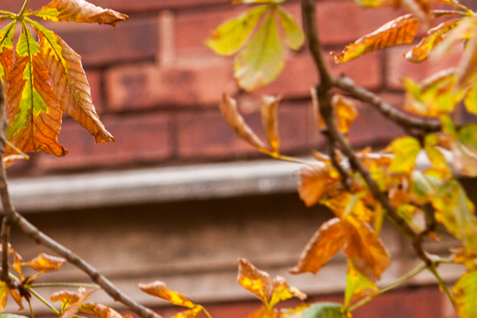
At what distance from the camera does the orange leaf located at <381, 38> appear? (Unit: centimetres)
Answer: 137.9 centimetres
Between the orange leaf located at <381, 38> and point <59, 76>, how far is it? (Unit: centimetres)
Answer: 32.2 centimetres
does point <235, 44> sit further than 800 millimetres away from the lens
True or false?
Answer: true
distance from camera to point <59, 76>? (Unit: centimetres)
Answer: 145.2 centimetres
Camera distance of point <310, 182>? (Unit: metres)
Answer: 1.178 metres
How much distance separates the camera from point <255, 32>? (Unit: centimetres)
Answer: 118.8 centimetres
